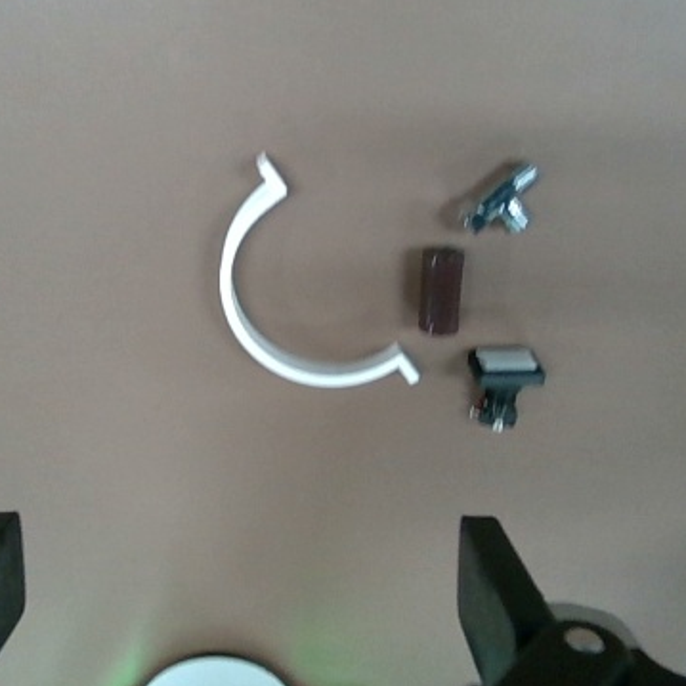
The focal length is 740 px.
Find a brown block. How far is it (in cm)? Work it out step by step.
Location: (438, 291)
Opposite edges: (437, 335), (443, 248)
Apparent size = √((443 − 437)² + (335 − 248)²) = 87 px
True size ≈ 6.4 cm
Depth = focal length × true size ÷ apparent size = 740 × 6.4 ÷ 87 = 54.4 cm
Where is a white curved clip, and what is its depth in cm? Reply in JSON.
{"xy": [237, 312], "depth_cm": 53.1}
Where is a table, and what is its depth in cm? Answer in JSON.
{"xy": [237, 578], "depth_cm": 62.9}
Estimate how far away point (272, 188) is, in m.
0.507
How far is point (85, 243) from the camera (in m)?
0.532
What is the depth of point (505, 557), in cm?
12.9
